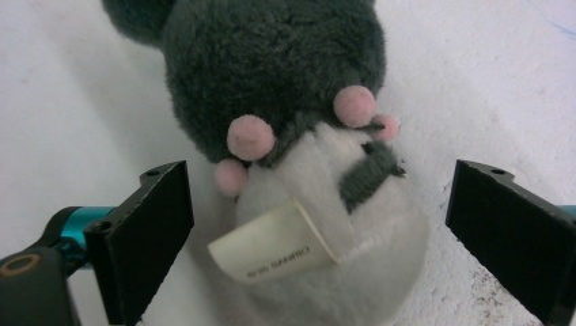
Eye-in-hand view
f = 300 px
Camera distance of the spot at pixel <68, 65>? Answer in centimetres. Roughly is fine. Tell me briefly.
12cm.
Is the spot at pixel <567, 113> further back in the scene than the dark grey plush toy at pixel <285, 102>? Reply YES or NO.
YES
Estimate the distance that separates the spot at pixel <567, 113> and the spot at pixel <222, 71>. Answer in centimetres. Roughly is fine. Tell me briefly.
Straight line: 13cm.
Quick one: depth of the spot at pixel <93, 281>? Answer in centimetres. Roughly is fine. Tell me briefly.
Close to 11cm.
